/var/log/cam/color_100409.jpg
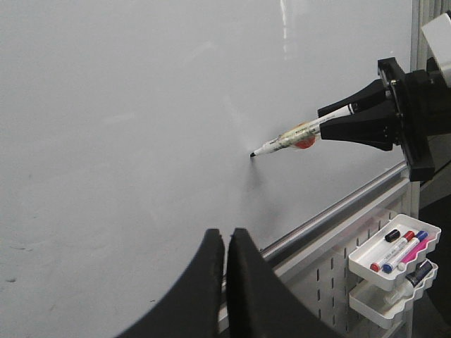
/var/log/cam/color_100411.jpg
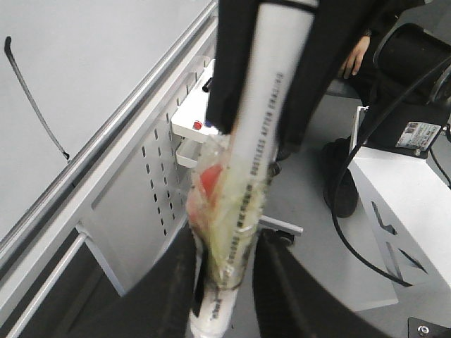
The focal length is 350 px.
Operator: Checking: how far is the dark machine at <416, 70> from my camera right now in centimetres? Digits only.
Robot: 40.1
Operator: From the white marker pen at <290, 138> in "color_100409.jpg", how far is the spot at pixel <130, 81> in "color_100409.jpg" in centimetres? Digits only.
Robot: 18.2
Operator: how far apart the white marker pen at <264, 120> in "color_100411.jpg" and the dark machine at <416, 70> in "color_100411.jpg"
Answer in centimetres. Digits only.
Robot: 38.0
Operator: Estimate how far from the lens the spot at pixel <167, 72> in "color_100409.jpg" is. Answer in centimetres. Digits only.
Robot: 33.3
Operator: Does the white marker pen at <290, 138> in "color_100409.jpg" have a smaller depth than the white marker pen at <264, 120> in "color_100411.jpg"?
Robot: no
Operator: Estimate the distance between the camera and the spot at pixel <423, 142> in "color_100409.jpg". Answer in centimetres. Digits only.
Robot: 32.3
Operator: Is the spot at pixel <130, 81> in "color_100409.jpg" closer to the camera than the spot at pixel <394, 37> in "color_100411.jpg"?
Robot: yes
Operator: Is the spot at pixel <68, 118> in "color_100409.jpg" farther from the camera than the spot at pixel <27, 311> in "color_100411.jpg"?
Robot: no
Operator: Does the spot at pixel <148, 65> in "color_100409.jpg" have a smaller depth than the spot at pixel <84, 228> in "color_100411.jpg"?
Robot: yes
